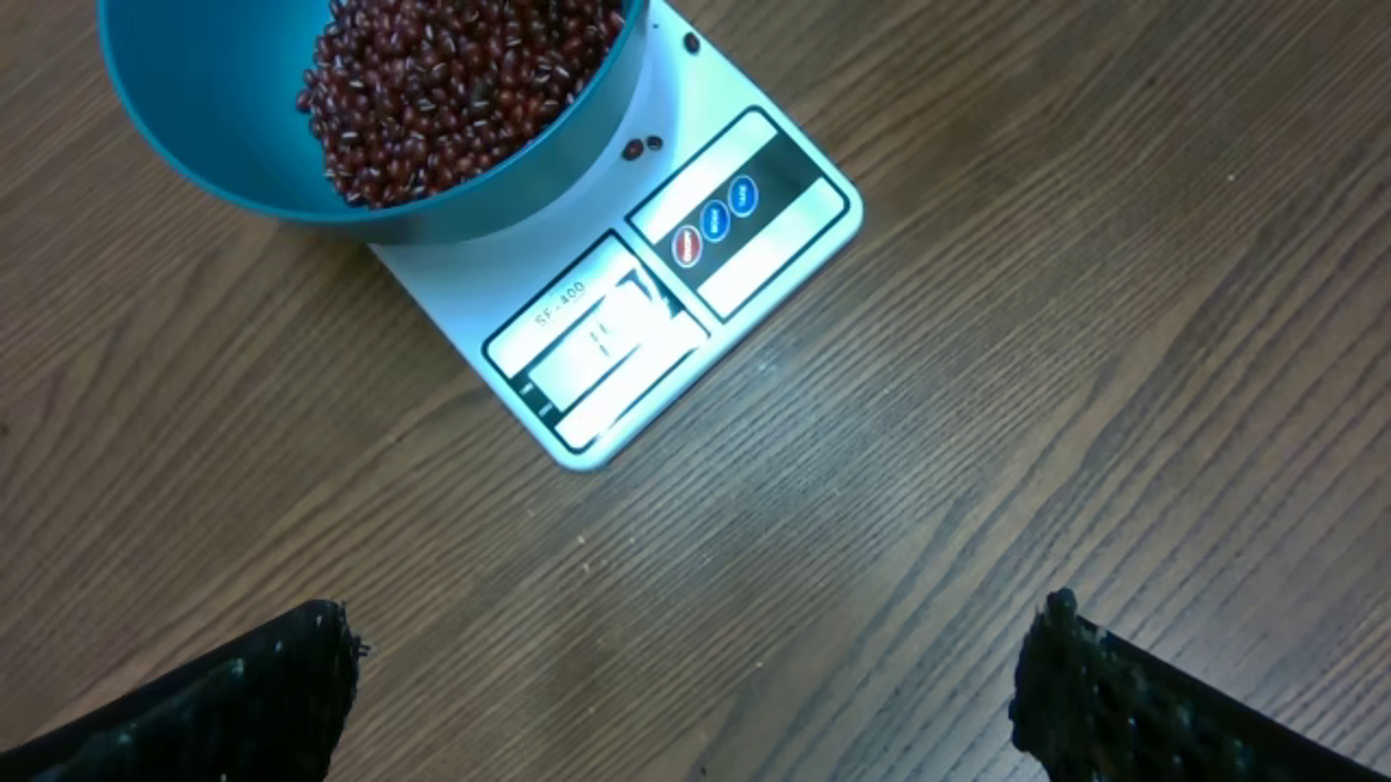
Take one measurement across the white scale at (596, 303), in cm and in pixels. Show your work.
Physical size ≈ 15.2 cm
Edges: (474, 368), (773, 103)
Size in pixels = sqrt((773 - 474)^2 + (368 - 103)^2) = 400 px
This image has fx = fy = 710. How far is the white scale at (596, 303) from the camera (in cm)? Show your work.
Depth = focal length * physical size / size in pixels = 710 * 15.2 / 400 = 27.0 cm
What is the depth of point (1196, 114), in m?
0.277
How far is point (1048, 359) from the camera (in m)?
0.265
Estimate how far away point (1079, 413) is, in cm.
26.1
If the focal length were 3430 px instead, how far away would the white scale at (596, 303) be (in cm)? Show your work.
Depth = focal length * physical size / size in pixels = 3430 * 15.2 / 400 = 130.3 cm
